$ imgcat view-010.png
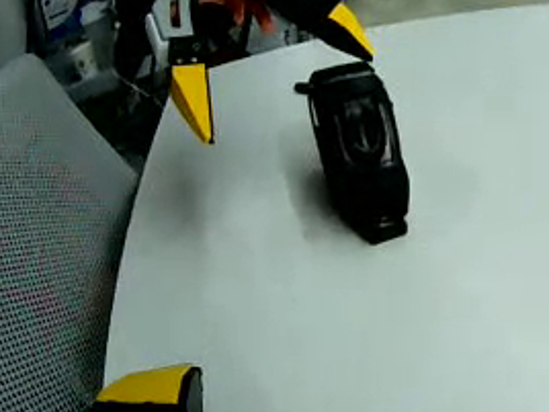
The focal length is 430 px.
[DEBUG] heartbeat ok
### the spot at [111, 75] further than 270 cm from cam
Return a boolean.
false

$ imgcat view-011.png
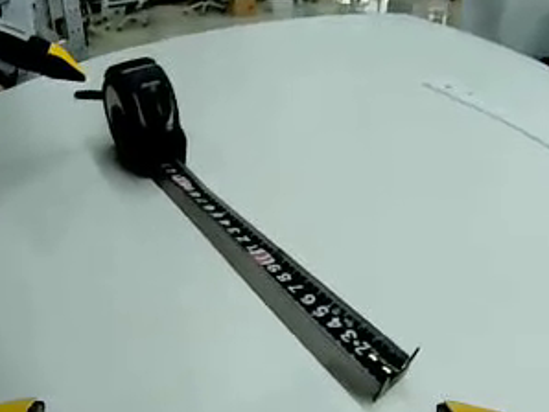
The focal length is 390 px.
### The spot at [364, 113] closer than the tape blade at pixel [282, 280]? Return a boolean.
false

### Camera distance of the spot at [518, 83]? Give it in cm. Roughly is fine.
52 cm

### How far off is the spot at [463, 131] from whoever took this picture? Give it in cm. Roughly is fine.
37 cm

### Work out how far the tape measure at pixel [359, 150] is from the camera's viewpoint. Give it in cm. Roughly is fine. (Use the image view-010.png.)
24 cm

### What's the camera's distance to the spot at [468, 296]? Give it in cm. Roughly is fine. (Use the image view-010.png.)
19 cm

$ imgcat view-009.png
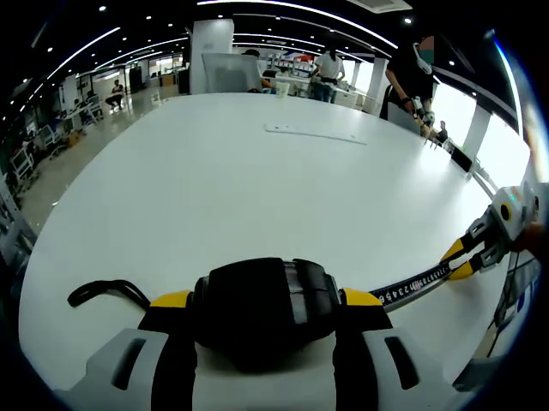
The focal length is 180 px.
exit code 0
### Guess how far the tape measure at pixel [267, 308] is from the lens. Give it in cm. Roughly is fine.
6 cm

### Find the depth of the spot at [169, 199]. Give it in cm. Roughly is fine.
22 cm

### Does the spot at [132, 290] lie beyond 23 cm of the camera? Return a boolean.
false

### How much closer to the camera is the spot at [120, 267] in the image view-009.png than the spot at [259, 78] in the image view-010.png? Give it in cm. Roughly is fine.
41 cm

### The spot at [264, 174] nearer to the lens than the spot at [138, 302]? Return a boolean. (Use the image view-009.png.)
false

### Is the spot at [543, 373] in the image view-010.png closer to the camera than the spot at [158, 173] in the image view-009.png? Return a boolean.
true

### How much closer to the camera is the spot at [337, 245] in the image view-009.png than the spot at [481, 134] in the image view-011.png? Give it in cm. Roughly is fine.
17 cm

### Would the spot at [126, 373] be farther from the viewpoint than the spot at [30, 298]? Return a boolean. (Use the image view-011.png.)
false

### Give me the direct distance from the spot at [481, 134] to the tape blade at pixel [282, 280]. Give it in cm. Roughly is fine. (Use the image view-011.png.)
29 cm

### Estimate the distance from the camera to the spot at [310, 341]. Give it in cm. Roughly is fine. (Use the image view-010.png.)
21 cm

